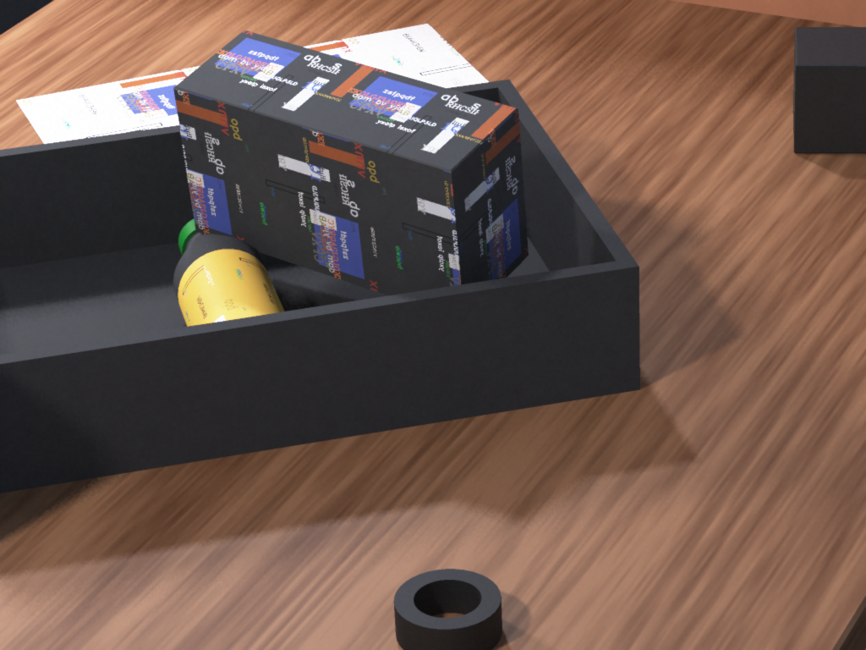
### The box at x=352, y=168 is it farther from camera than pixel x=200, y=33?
No

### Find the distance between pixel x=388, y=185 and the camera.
1.51 meters

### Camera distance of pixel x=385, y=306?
1.47 meters

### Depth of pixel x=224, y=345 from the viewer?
1.46 meters

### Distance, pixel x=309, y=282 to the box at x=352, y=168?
0.15 meters

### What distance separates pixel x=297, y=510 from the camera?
1.44 meters

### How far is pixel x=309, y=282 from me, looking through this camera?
1.65 meters

